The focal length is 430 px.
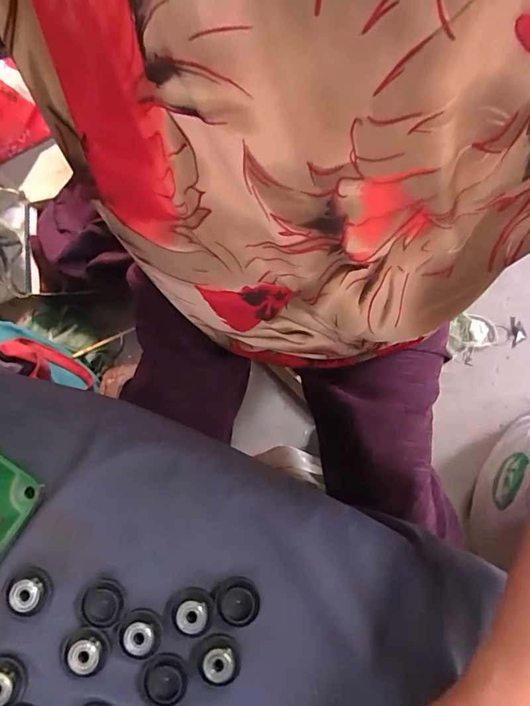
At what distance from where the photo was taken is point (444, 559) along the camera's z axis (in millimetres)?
329

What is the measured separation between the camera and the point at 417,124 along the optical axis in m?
0.18

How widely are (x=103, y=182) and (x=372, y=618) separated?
1.177ft

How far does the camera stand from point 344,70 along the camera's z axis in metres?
0.17

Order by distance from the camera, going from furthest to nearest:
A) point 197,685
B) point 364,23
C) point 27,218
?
point 27,218 > point 197,685 > point 364,23

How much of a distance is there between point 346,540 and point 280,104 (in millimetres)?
294

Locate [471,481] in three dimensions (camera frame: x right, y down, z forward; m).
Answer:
(0.370, 0.231, 0.762)

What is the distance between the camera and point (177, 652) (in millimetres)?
314

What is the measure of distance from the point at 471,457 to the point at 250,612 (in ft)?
2.02

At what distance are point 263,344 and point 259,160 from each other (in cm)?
18.1

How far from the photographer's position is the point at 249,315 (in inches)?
13.39

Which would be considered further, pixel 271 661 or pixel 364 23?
pixel 271 661

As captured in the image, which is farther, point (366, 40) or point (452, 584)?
point (452, 584)

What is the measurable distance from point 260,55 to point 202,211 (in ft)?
0.33

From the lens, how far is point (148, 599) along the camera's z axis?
0.32m

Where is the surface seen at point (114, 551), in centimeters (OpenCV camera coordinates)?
(-11.5, 15.2, 32.6)

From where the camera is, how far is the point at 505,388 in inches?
32.41

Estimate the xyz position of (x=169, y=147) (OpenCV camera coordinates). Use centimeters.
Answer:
(-5.2, -11.2, 23.2)

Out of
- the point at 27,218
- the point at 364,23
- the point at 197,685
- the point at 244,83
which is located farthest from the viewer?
the point at 27,218

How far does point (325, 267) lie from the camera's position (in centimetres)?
25.3

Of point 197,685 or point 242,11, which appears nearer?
point 242,11

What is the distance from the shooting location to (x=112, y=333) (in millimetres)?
859

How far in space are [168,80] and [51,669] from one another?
1.285 ft
